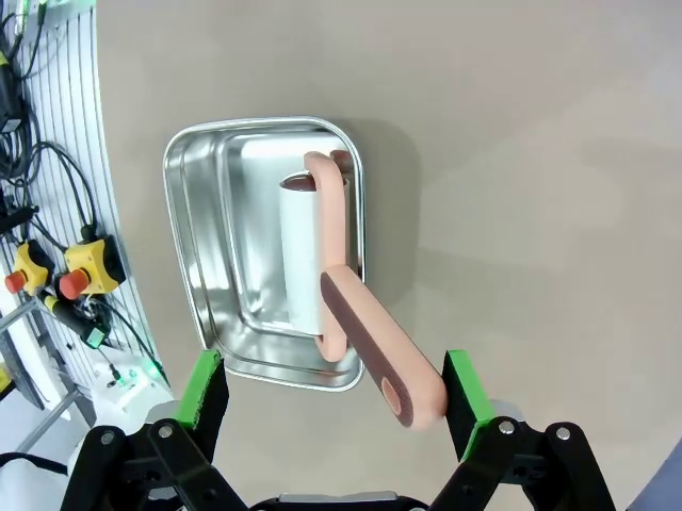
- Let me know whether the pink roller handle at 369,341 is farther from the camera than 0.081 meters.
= Yep.
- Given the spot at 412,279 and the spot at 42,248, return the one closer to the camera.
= spot at 412,279
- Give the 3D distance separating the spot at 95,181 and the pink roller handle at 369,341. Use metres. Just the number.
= 0.533
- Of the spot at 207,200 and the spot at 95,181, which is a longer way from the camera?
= spot at 95,181
